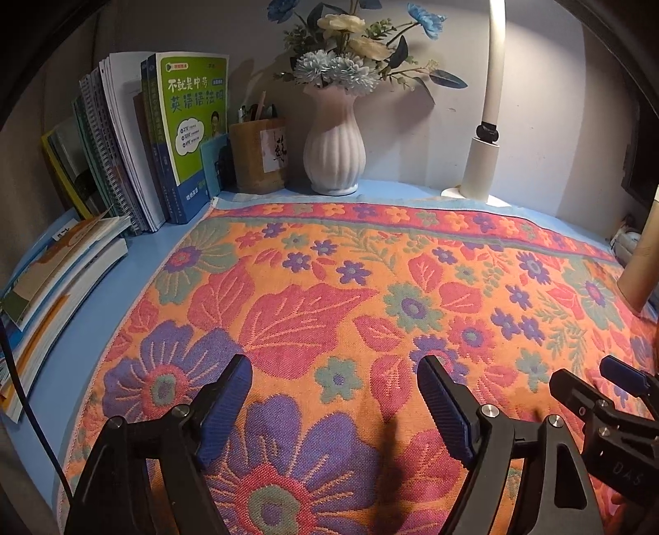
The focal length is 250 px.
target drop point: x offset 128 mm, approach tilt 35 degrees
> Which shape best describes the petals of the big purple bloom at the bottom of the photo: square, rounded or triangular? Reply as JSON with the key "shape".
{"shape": "rounded"}
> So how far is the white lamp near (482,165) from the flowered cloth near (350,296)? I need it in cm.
30
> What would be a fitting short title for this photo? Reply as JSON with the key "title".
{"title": "Gripper Over a Bright Desk Cloth"}
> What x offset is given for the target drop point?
The x offset given for the target drop point is 128 mm.
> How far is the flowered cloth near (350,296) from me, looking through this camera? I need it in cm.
19
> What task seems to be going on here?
Black grippers are held over a cloth on a desk, perhaps about to handle or fold it.
